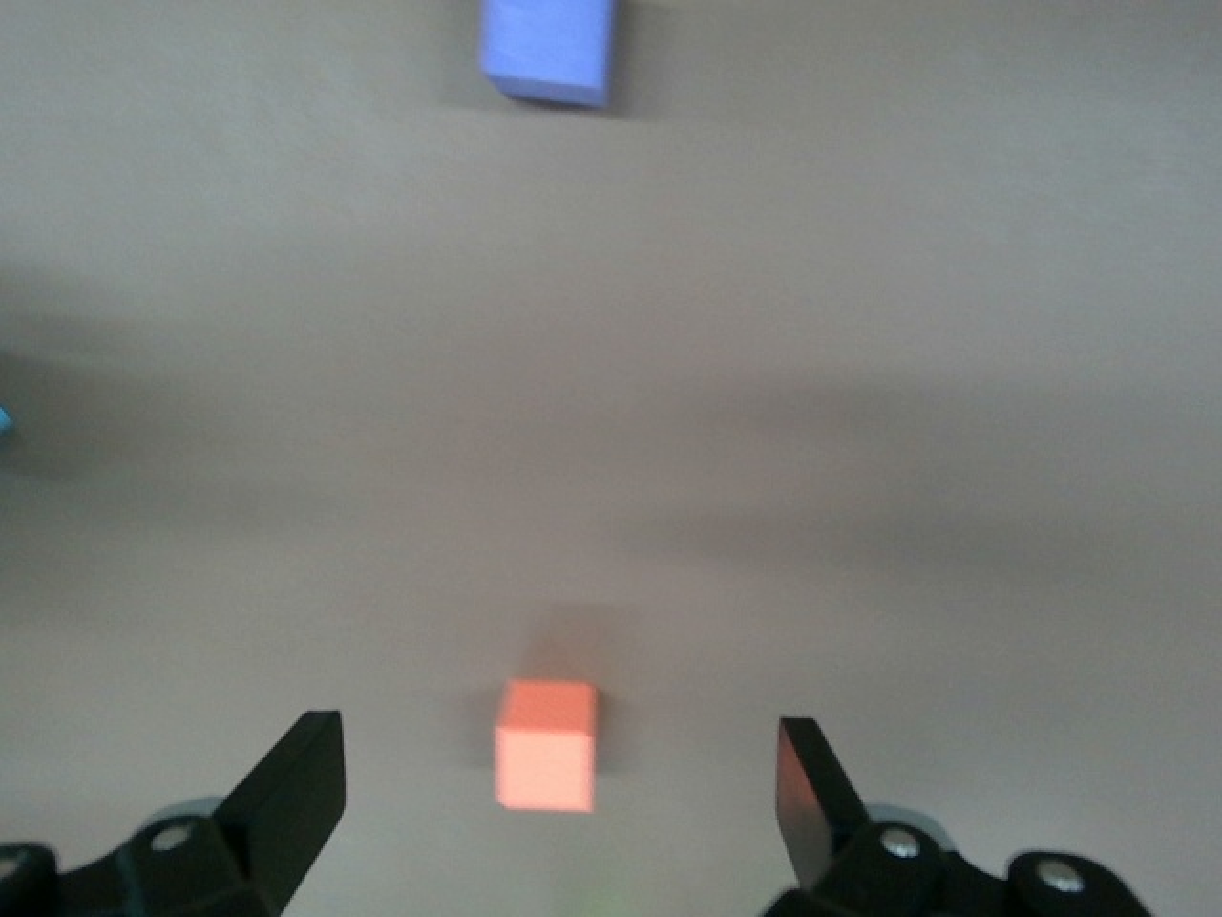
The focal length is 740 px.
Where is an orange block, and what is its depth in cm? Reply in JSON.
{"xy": [548, 742], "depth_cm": 49.4}
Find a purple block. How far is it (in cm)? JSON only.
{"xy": [550, 46], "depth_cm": 36.3}
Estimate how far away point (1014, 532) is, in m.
0.508
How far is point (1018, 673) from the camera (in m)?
0.542
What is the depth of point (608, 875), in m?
0.602
